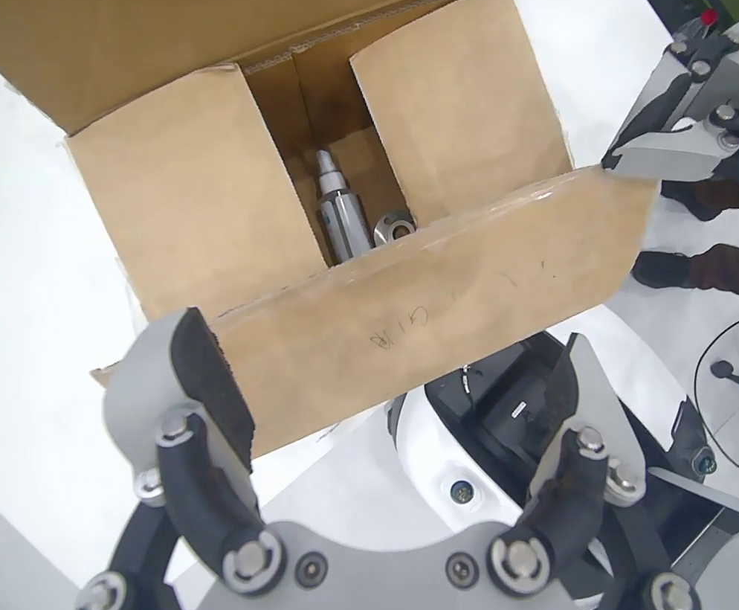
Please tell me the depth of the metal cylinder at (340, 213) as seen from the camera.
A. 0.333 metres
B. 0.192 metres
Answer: A
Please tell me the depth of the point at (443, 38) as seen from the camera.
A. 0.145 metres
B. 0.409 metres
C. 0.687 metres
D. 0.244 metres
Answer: D
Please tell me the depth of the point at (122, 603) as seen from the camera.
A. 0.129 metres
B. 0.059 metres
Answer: B
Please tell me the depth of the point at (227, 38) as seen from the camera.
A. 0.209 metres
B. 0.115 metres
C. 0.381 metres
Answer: A
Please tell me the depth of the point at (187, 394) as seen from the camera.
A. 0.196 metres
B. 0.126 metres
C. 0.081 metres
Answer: C
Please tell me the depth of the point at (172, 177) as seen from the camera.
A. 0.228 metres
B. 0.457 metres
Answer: A
